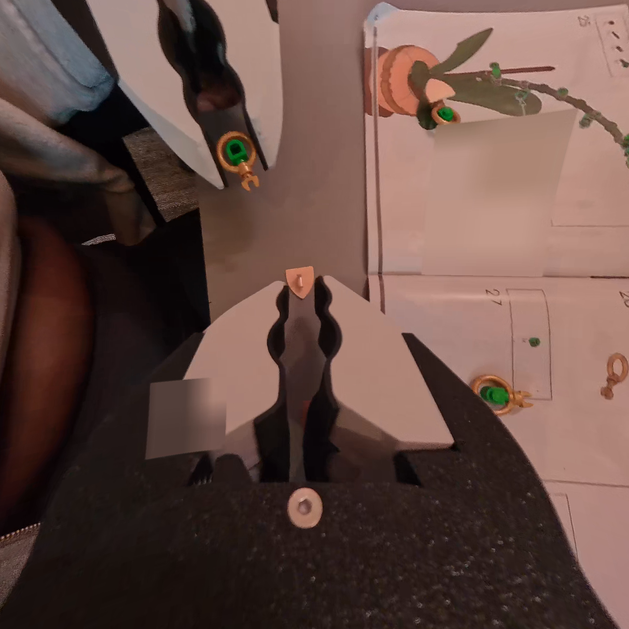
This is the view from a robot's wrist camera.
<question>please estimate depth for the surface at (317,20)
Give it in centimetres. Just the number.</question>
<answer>21.5</answer>
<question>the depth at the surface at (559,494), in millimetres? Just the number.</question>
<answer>135</answer>
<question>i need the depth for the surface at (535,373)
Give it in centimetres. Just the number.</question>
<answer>14.7</answer>
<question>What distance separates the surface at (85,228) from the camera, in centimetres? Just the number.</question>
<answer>33.9</answer>
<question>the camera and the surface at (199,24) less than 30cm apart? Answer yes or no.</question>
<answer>yes</answer>
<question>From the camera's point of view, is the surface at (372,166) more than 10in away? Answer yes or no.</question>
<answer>no</answer>
